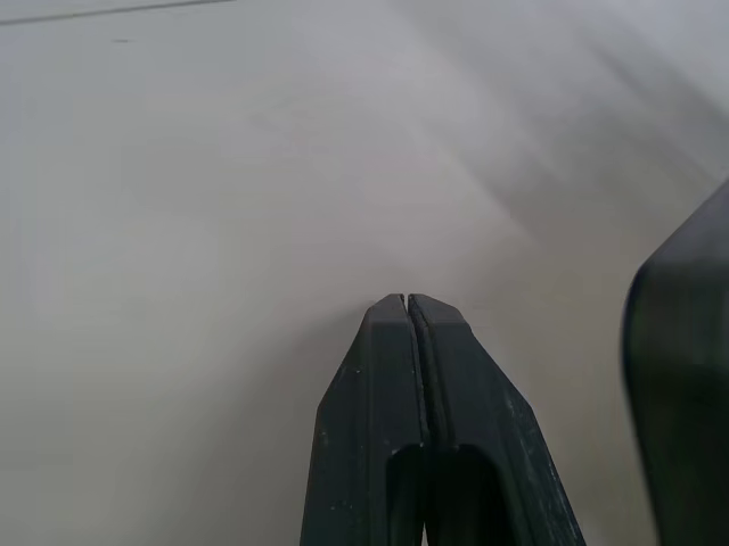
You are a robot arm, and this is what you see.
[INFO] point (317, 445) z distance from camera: 6.1 centimeters
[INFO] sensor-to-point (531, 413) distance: 6.5 centimeters
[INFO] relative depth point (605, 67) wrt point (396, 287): 9.6 centimeters
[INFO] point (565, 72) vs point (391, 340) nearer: Point (391, 340)
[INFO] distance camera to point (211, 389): 8.4 centimeters
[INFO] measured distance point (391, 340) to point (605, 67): 19.9 centimeters
